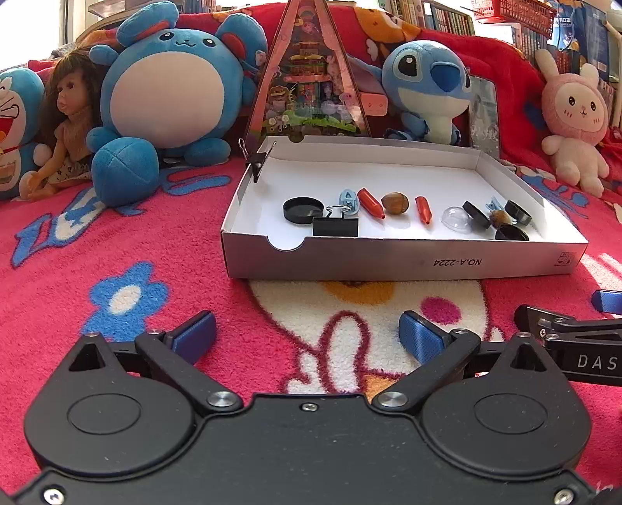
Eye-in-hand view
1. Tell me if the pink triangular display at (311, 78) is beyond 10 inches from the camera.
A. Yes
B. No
A
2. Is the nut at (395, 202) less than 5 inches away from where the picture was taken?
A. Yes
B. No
B
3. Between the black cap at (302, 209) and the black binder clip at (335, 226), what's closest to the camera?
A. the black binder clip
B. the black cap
A
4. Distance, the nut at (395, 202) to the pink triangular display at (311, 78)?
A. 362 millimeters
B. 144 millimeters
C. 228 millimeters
C
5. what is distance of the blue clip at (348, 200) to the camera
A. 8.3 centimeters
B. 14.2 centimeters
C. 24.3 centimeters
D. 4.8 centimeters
C
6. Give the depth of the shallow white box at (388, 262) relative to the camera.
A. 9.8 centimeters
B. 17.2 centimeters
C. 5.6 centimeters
B
